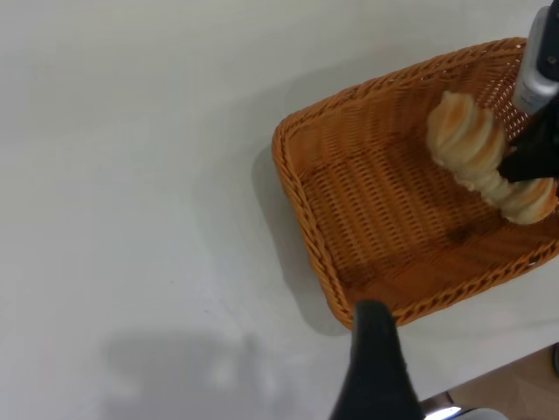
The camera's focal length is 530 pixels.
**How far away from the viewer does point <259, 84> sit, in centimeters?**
About 56.7 cm from the camera.

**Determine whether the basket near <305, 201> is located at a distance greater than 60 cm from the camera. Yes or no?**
No

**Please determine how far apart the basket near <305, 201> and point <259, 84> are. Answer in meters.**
It comes to 0.177 m.

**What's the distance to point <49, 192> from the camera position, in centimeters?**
Approximately 50.6 cm.

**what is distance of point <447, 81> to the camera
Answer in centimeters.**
I'd estimate 52.9 cm.

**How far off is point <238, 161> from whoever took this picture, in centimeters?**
That's 54.5 cm.

